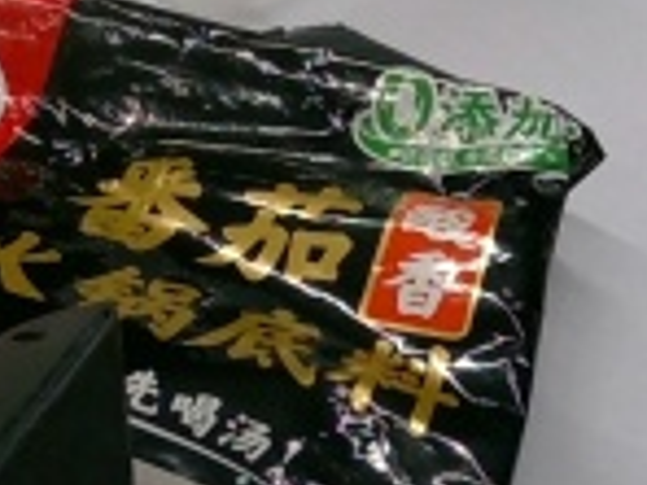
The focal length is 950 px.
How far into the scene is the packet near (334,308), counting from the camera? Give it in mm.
Close to 145 mm.

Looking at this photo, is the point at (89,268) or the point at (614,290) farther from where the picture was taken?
Looks like the point at (614,290).

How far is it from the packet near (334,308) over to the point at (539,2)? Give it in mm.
approx 158 mm

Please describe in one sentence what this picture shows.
A glossy black packet of tomato hot pot base with gold and white Chinese lettering, a red label and a green badge lies on a pale surface, with a dark object at the lower left edge.

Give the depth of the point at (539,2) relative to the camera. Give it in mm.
The depth is 270 mm.

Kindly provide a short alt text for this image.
Close-up of a shiny black food packet printed with Chinese characters.

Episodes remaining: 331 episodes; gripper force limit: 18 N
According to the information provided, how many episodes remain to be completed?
331 episodes

